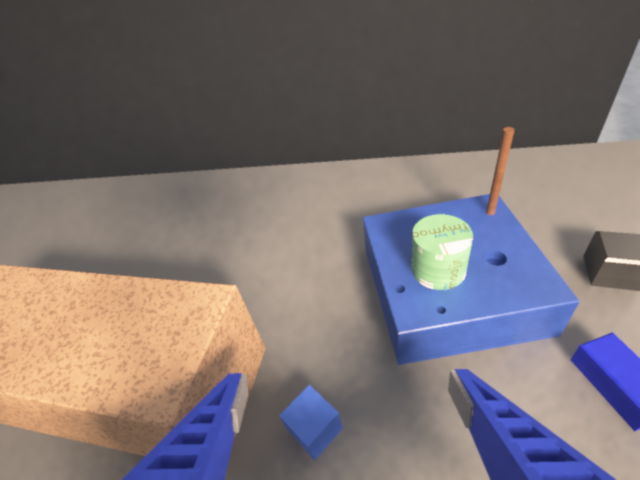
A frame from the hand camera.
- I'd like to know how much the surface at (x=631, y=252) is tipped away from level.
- Approx. 0°.
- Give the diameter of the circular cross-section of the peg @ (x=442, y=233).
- Approx. 1 inch.
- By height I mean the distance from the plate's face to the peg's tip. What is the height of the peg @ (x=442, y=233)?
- Approx. 1 inch.
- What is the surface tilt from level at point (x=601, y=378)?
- Approx. 90°.
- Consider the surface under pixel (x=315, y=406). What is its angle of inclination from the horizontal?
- Approx. 0°.
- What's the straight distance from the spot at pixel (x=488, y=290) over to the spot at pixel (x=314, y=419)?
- Approx. 4 inches.
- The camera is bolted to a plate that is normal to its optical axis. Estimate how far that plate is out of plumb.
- Approx. 44°.
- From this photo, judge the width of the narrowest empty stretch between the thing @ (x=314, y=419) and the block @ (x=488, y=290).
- Approx. 2 inches.
